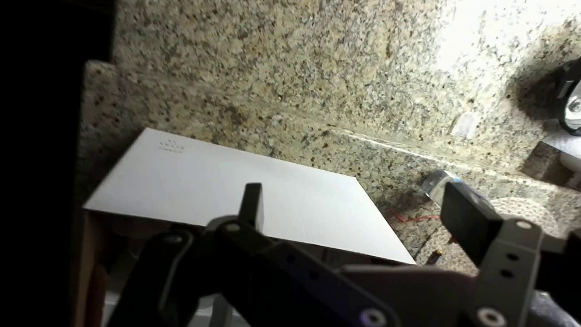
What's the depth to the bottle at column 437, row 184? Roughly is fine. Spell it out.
Six hundred sixty-three millimetres
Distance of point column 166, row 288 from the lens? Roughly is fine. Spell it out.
Eighty-seven millimetres
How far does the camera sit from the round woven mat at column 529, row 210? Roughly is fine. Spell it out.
Seven hundred fifty-two millimetres
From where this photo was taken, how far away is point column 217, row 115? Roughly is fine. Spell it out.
Five hundred sixty-five millimetres
